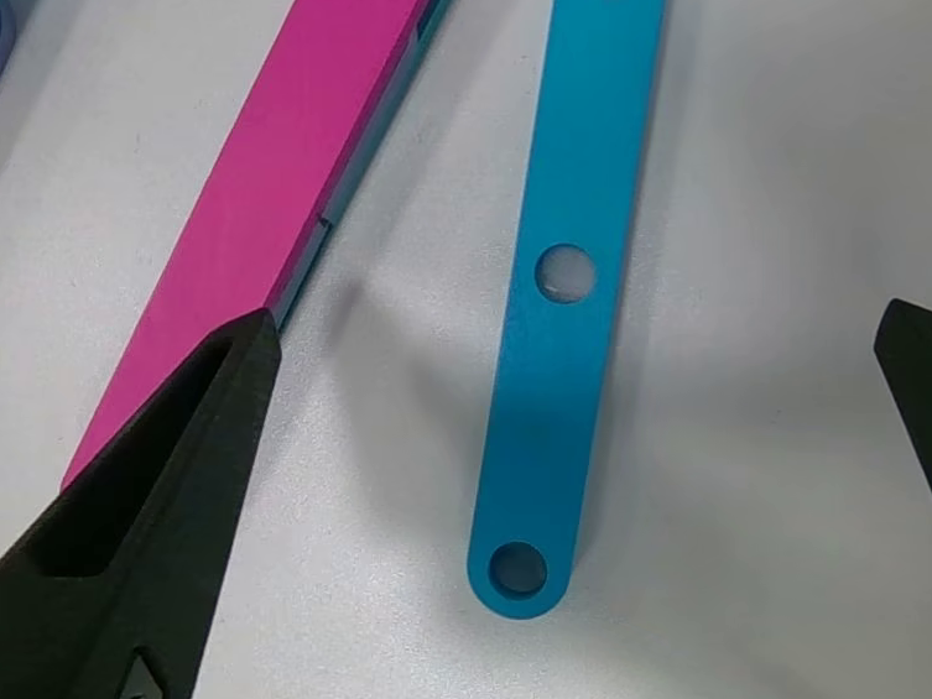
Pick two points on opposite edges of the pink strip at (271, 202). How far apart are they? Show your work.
True span ≈ 2.0 cm
Endpoints: (211, 172), (315, 224)
Apparent span = √((315 − 211)² + (224 − 172)²) = 116 px
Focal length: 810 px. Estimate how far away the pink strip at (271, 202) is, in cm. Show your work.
Distance from the camera = focal length × true span ÷ apparent span = 810 × 2.0 ÷ 116 = 14.0 cm
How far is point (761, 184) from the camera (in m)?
0.134
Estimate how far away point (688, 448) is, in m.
0.137
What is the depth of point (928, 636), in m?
0.131
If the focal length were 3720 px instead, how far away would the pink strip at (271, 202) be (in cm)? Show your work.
Distance from the camera = focal length × true span ÷ apparent span = 3720 × 2.0 ÷ 116 = 64.1 cm
